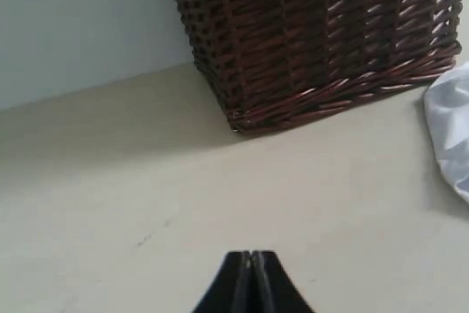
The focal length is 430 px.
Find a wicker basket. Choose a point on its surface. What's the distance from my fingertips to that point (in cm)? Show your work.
Where the fingertips would meet: at (254, 282), depth ≈ 12.0 cm
Wicker basket: at (294, 49), depth ≈ 42.1 cm
Forward = object depth − fingertip depth = 42.1 − 12.0 = 30.1 cm
Right of the fingertips ≈ 4.3 cm
Down from the fingertips ≈ -14.5 cm
Distance = √(forward² + right² + down²) = √(30.1² + 4.3² + (-14.5)²) = 33.7 cm
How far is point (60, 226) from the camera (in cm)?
40.3
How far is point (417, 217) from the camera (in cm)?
34.4
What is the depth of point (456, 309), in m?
0.278
